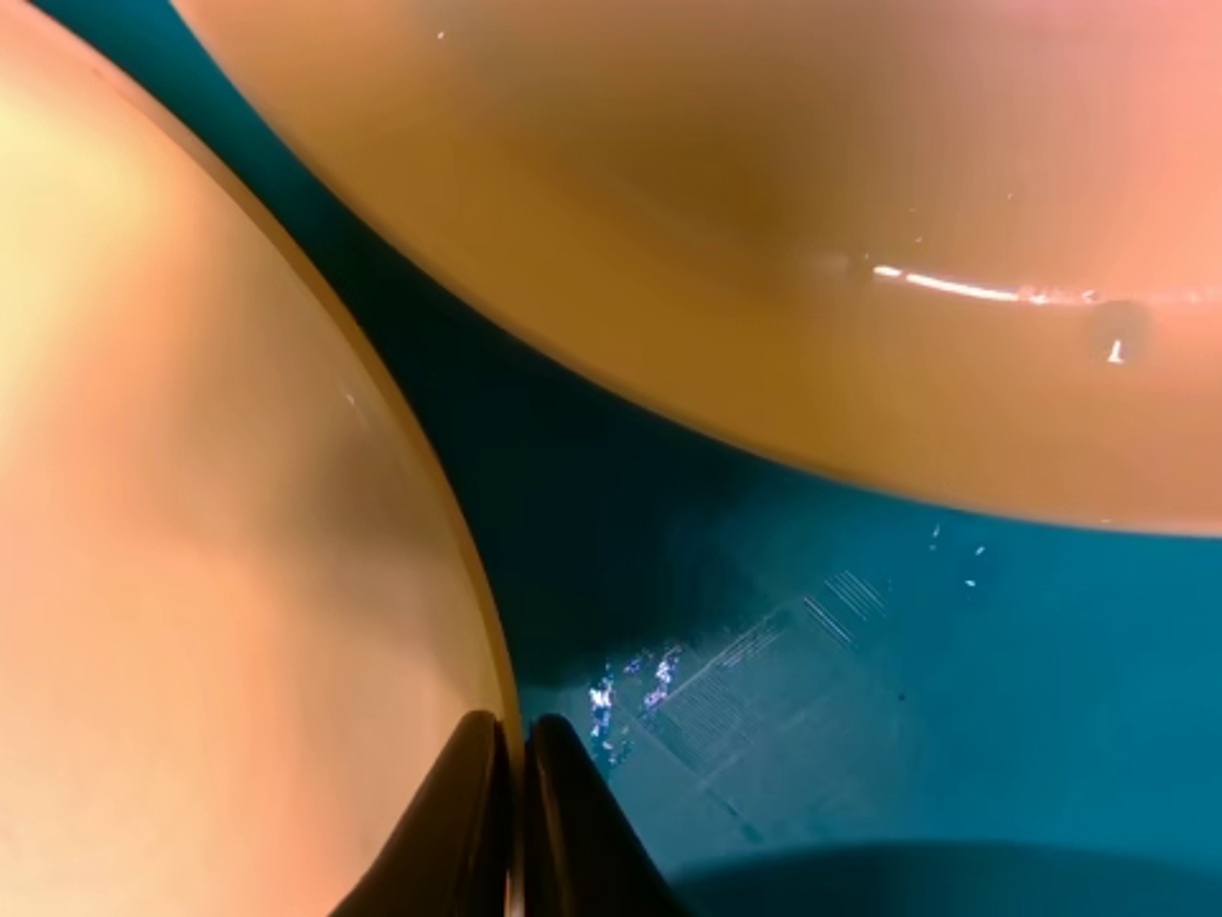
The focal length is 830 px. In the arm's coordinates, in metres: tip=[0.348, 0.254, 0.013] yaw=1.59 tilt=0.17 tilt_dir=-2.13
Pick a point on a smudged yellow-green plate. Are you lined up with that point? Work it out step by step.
Smudged yellow-green plate: pixel (90, 513)
Going straight down, the gripper lands at: (527, 683)
Gap right in the picture ≈ -0.057 m
Gap up in the picture ≈ 0.022 m
Picture right, in the arm's axes = (cos(yaw), sin(yaw)) = (cos(1.59), sin(1.59)) = (-0.019, 1.000)
Picture up, in the arm's axes = (-sin(yaw), cos(yaw)) = (-1.000, -0.019)
Move = gap right · picture right + gap up · picture up = -0.057 · (-0.019, 1.000) + 0.022 · (-1.000, -0.019) = (-0.021, -0.057) m
Goal = tip + move = (0.348, 0.254) + (-0.021, -0.057) = (0.327, 0.197) m
Length of the move = √((-0.021)² + (-0.057)²) = 0.061 m
Lined up (within 0.02 m)? 0.061 ≥ 0.02, so no
